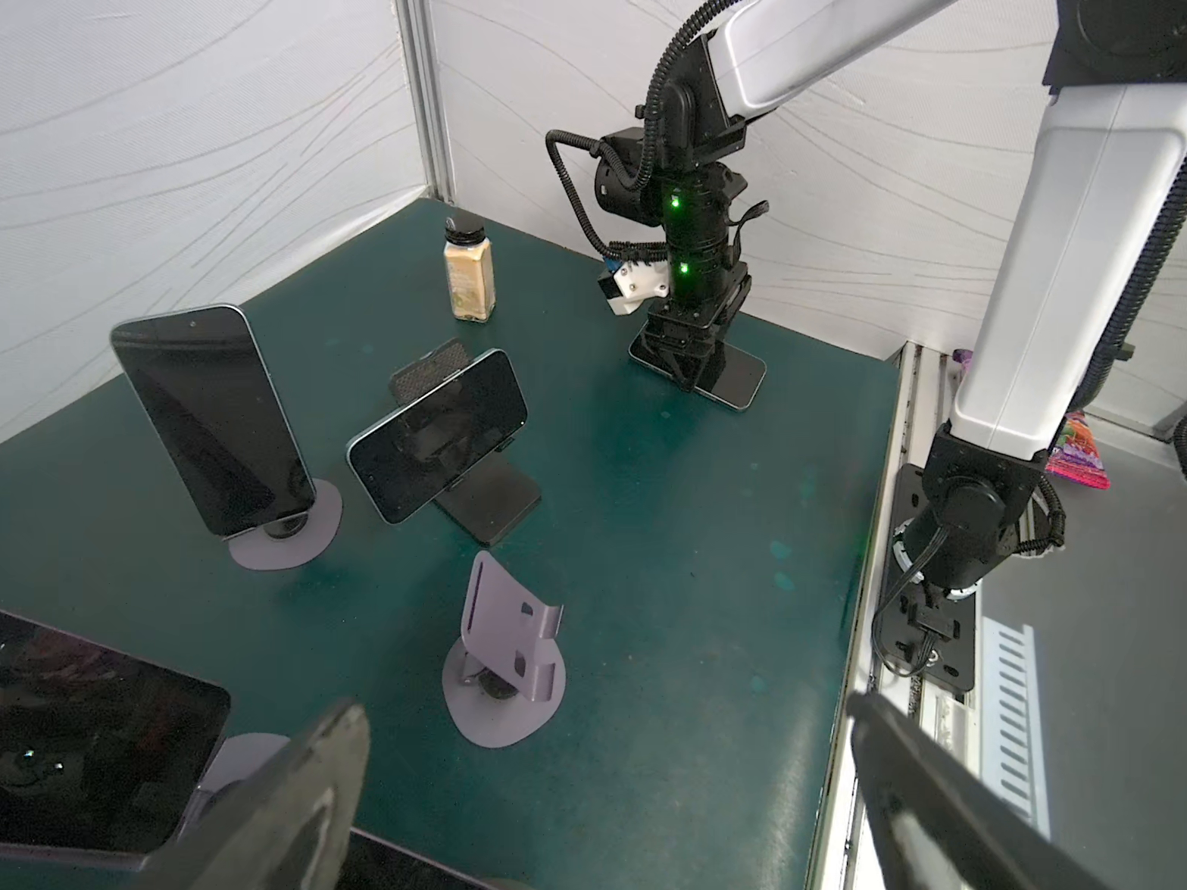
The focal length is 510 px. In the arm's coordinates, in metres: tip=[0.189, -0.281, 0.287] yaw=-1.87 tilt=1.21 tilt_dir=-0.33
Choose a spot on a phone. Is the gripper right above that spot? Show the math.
Phone: at (188, 354)
Where the gripper would land: (568, 870)
Offset right in the picture ≈ -0.247 m
Offset up in the picture ≈ 0.225 m
Picture right, in the arm's axes = (cos(yaw), sin(yaw)) = (cos(-1.87), sin(-1.87)) = (-0.295, -0.956)
Picture up, in the arm's axes = (-sin(yaw), cos(yaw)) = (0.956, -0.295)
Move = offset right * picture right + offset up * picture up = -0.247 * (-0.295, -0.956) + 0.225 * (0.956, -0.295) = (0.288, 0.170) m
Target = tip + move = (0.189, -0.281) + (0.288, 0.170) = (0.477, -0.111) m
Distance to move = sqrt(0.288^2 + 0.170^2) = 0.334 m
Lined up (within 0.02 m)? 0.334 >= 0.02, so no
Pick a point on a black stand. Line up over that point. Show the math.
Black stand: at (491, 497)
Where the gripper would land: (568, 870)
Offset right in the picture ≈ -0.077 m
Offset up in the picture ≈ 0.242 m
Picture right, in the arm's axes = (cos(yaw), sin(yaw)) = (cos(-1.87), sin(-1.87)) = (-0.295, -0.956)
Picture up, in the arm's axes = (-sin(yaw), cos(yaw)) = (0.956, -0.295)
Move = offset right * picture right + offset up * picture up = -0.077 * (-0.295, -0.956) + 0.242 * (0.956, -0.295) = (0.254, 0.002) m
Target = tip + move = (0.189, -0.281) + (0.254, 0.002) = (0.443, -0.279) m
Distance to move = sqrt(0.254^2 + 0.002^2) = 0.254 m
Lined up already (within 0.02 m)? 0.254 >= 0.02, so no
